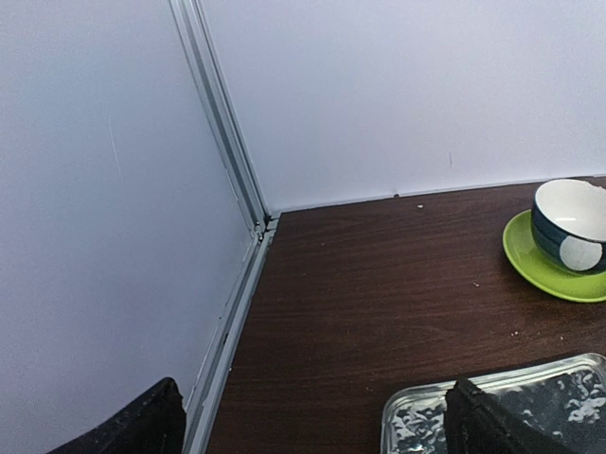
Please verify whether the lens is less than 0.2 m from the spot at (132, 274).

No

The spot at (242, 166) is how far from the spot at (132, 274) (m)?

0.272 m

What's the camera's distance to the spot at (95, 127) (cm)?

21.2 cm

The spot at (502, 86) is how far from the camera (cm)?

36.3 cm

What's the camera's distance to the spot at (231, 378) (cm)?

26.1 cm

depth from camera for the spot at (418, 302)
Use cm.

28.5 cm

